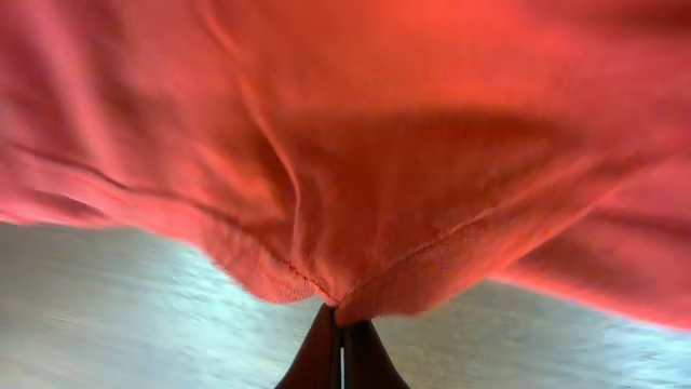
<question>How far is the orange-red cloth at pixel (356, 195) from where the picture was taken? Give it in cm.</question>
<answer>11.4</answer>
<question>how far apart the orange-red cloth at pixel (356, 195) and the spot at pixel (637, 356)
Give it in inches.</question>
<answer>4.2</answer>
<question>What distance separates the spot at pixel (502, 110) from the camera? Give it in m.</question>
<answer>0.096</answer>
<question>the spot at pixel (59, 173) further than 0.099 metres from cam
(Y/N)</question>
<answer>Y</answer>
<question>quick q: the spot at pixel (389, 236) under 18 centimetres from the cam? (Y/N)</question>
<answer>Y</answer>
